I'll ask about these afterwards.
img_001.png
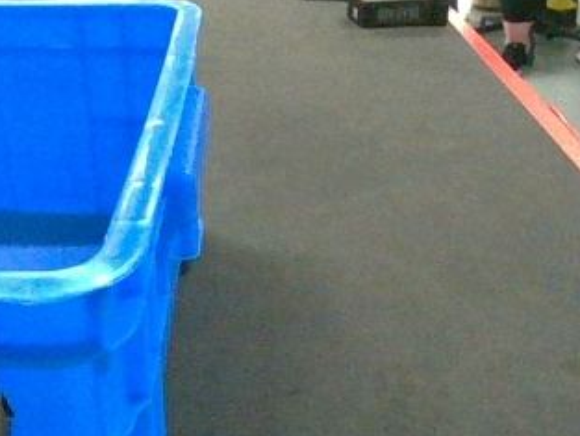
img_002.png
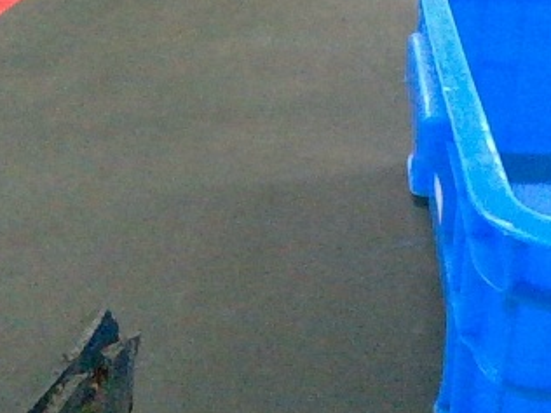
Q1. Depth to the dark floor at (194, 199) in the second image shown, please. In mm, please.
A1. 541 mm

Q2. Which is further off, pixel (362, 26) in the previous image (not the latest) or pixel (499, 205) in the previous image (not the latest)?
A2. Pixel (362, 26) in the previous image (not the latest)

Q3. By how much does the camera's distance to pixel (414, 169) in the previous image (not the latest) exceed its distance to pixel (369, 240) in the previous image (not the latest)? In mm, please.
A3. 127 mm

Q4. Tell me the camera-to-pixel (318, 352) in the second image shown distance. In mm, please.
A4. 398 mm

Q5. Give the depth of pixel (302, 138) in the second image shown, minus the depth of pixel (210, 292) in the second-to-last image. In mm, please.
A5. 115 mm

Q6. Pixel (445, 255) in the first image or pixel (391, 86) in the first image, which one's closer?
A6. Pixel (445, 255) in the first image

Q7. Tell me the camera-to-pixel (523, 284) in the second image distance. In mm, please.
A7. 224 mm

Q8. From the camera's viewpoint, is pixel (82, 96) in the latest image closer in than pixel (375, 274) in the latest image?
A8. Nope

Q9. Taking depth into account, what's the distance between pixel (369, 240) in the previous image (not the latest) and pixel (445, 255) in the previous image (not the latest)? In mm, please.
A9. 58 mm

